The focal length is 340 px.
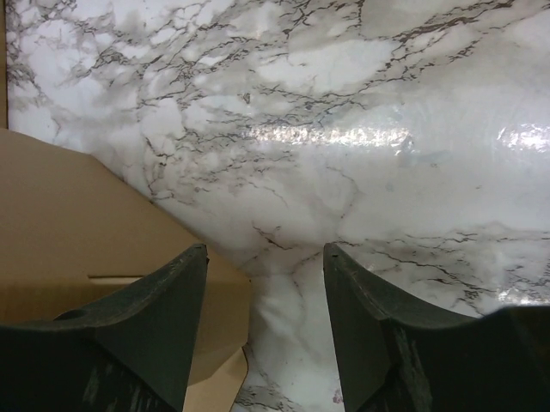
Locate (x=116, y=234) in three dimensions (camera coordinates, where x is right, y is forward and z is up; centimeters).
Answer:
(-7.9, 16.5, -1.3)

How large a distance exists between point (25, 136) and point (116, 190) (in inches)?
2.97

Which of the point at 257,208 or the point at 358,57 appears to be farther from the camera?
the point at 257,208

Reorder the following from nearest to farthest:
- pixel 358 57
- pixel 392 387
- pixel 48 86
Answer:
1. pixel 392 387
2. pixel 358 57
3. pixel 48 86

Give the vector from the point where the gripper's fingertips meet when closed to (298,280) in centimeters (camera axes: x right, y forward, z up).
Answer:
(1.9, 4.8, -2.3)

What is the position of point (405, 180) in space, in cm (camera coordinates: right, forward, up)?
(6.2, 16.3, 1.3)

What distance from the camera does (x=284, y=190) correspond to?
19.7cm

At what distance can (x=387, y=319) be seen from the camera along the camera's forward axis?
0.067 metres

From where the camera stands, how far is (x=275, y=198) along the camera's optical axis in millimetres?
200

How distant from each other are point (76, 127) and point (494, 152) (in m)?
0.312

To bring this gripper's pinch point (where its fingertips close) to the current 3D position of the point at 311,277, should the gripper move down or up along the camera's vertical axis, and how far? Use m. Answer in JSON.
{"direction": "down", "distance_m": 0.020}

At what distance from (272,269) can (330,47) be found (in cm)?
12.8

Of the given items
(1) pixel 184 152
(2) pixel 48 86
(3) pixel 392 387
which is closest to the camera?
(3) pixel 392 387

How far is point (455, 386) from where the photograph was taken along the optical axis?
46 millimetres

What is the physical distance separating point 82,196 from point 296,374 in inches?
6.44

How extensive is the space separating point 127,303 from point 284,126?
0.446 ft

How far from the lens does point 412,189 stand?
0.162 meters

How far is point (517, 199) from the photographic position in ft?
0.464

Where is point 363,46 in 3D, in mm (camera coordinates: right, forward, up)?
(43, 167, 80)

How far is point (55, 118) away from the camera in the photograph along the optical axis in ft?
1.013

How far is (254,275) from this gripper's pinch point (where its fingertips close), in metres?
0.068

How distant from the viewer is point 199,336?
158mm

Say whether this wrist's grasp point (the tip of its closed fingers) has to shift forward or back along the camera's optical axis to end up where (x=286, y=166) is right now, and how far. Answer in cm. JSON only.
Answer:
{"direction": "forward", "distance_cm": 4.5}

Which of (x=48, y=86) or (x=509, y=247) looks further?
(x=48, y=86)

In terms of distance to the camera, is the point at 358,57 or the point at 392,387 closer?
the point at 392,387

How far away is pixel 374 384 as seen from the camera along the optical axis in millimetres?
72

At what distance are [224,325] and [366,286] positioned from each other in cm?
10.8
